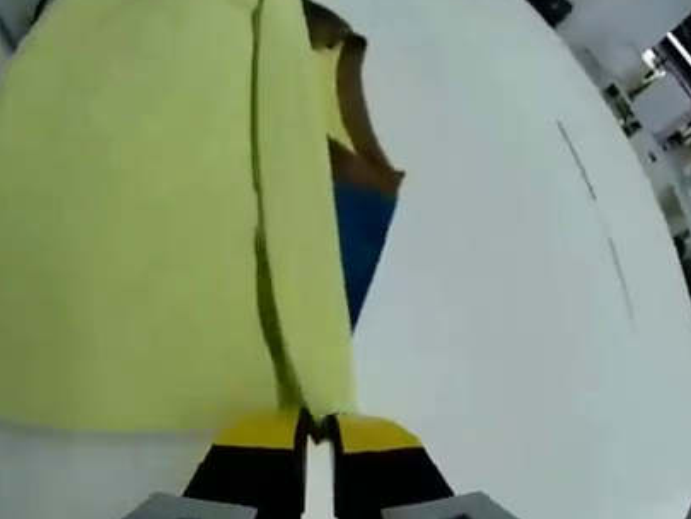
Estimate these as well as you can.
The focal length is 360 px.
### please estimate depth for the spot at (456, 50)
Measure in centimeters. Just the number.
34.2

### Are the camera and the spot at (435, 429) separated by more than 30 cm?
no

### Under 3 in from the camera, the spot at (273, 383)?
no

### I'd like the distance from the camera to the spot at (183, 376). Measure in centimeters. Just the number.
11.2

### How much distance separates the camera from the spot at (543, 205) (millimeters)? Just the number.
283

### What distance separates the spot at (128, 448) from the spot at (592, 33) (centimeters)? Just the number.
309.1

